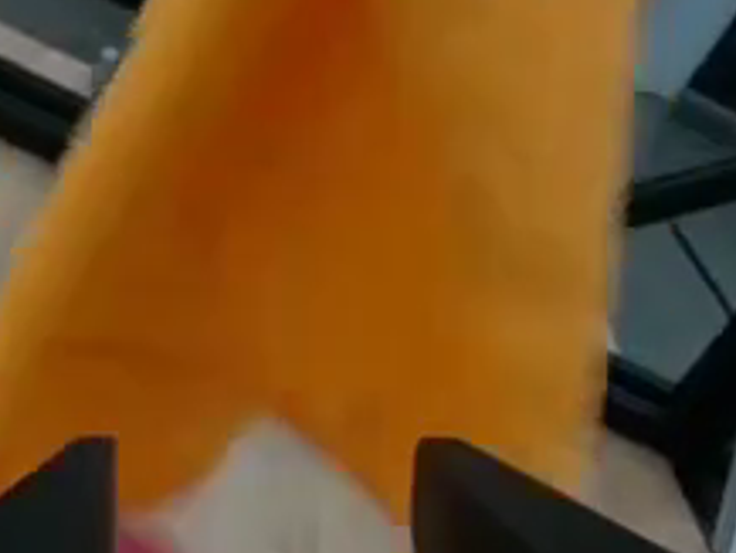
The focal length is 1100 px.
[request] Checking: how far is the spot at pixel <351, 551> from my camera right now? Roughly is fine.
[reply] 47cm
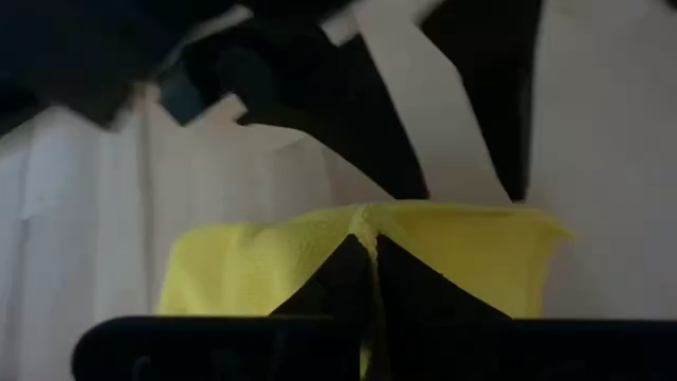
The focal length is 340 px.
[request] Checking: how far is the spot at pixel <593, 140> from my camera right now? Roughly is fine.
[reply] 15cm
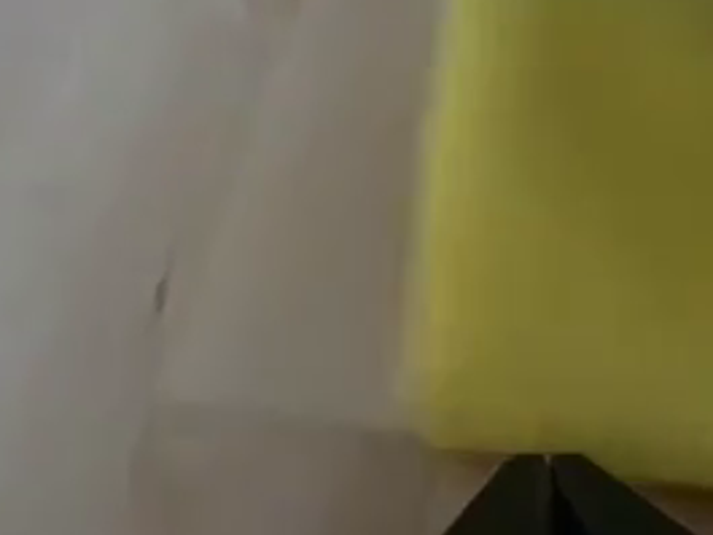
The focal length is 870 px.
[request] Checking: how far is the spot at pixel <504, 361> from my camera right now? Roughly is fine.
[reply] 12cm
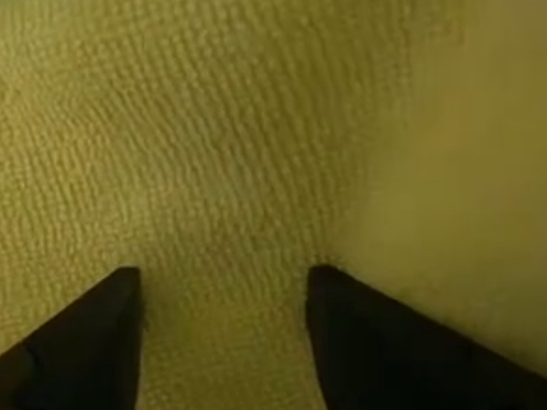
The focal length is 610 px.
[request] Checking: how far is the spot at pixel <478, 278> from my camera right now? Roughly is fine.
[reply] 10cm
